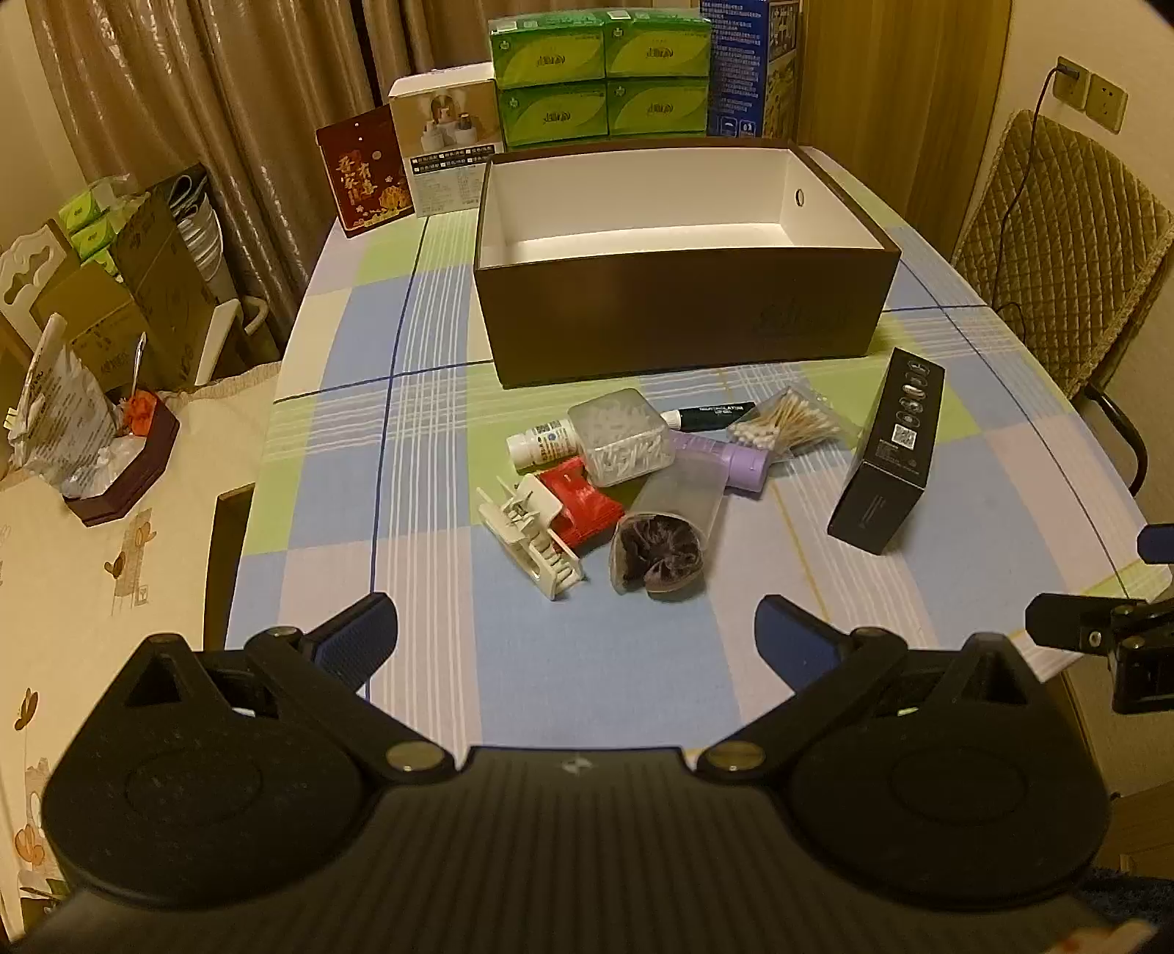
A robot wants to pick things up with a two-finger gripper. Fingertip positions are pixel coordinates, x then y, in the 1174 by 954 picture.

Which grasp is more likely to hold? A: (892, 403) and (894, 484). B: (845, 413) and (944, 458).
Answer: B

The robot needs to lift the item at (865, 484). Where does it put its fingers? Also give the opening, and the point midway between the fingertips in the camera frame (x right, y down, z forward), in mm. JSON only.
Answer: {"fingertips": [[842, 414], [945, 466]], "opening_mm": 85, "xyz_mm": [220, -18, 330]}

